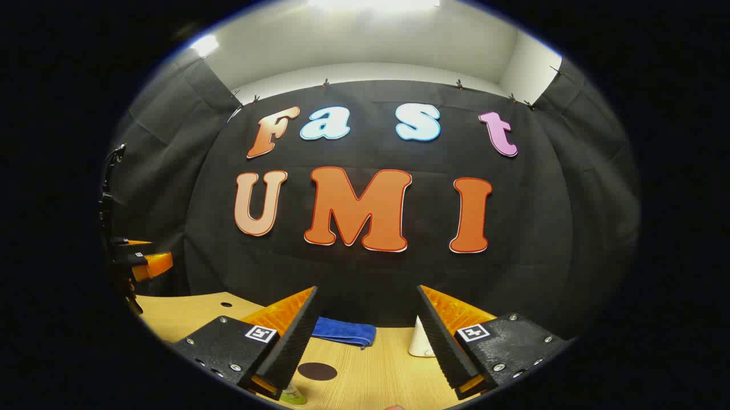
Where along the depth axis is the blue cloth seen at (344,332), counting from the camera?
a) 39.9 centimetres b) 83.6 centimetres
a) 39.9 centimetres
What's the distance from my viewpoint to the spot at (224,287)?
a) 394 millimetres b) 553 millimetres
b) 553 millimetres
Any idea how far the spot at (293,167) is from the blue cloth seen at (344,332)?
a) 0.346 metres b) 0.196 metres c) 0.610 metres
c) 0.610 metres
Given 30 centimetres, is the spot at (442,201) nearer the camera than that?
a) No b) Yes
a) No
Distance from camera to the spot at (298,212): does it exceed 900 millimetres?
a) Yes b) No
b) No
